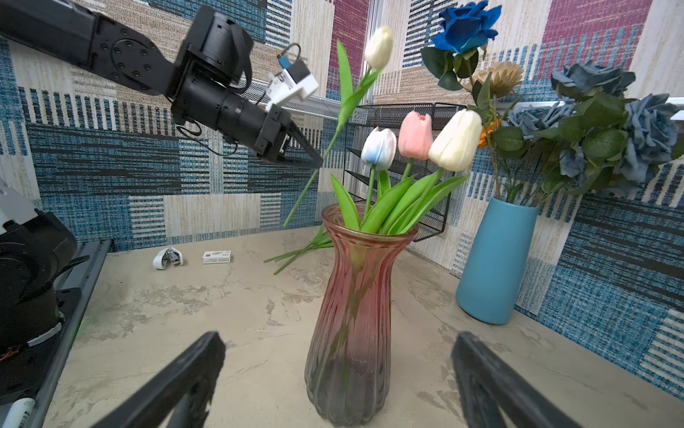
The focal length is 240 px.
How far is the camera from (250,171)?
746mm

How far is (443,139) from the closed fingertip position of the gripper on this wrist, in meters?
0.17

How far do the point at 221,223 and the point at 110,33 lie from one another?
54.1cm

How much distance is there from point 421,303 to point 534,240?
27.9 centimetres

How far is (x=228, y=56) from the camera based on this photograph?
30.4cm

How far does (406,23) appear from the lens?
0.73 metres

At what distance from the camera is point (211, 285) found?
18.77 inches

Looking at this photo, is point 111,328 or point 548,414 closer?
point 548,414

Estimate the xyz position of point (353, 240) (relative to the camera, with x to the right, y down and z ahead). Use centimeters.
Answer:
(1.4, 2.4, 21.4)

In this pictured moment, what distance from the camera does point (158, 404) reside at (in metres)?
0.06

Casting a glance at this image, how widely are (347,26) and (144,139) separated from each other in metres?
0.68

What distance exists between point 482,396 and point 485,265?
0.43 metres

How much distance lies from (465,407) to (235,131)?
34.8 cm

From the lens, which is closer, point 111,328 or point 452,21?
point 452,21

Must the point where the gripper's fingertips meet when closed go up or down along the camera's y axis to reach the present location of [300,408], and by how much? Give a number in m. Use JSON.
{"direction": "down", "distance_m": 0.166}

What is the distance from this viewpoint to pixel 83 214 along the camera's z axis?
1.847ft

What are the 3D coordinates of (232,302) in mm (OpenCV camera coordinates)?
(-191, 155, 437)

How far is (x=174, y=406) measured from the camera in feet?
0.23

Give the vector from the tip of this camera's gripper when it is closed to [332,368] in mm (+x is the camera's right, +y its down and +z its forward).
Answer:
(-5, 107, 163)

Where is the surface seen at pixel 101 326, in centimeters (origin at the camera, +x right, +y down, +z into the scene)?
(-35.3, 16.1, 35.7)

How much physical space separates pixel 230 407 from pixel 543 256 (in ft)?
2.02

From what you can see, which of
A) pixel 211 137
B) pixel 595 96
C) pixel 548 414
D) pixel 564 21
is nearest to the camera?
pixel 548 414

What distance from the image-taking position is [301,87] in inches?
13.99

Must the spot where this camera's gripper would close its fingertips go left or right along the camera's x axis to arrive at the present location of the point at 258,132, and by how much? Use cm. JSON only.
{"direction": "left", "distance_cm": 10.8}

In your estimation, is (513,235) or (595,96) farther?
(513,235)

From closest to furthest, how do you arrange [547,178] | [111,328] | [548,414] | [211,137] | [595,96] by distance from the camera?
[548,414] → [595,96] → [111,328] → [547,178] → [211,137]

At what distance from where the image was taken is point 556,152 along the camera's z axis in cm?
39.3
